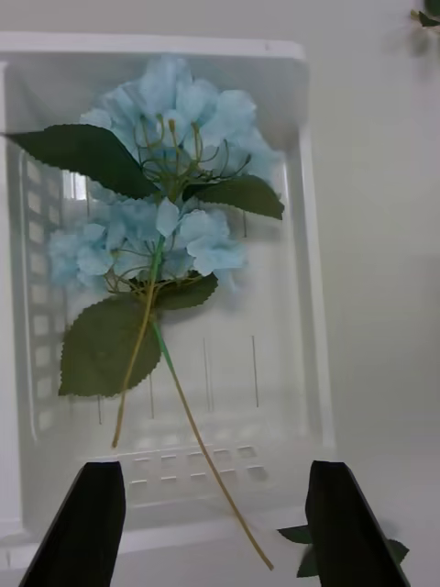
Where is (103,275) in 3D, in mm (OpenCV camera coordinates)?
(-111, -18, 349)

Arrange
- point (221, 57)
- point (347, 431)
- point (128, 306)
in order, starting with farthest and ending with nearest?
point (347, 431)
point (128, 306)
point (221, 57)

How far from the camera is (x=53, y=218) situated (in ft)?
1.14

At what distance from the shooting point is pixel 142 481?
11.80 inches

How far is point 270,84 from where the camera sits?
30.8cm

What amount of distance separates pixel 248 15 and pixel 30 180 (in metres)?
0.31

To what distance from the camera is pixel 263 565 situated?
1.231ft

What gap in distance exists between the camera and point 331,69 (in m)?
0.42

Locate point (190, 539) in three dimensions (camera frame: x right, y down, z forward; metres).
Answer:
(-0.019, 0.169, 0.244)

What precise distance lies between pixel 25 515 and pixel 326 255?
359mm

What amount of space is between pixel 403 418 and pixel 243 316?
0.22m

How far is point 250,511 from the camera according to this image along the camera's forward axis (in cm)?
25.7

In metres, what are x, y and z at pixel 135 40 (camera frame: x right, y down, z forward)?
(-0.061, -0.188, 0.264)

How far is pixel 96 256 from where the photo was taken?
330 millimetres

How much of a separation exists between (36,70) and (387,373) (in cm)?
44.1

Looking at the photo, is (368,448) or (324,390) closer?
(324,390)

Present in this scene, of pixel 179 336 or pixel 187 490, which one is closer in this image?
pixel 187 490

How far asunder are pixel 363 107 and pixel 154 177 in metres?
0.28

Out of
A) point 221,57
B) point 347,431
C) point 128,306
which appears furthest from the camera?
point 347,431

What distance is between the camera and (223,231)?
335 mm

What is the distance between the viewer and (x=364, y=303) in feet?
1.33

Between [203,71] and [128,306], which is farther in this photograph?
[128,306]
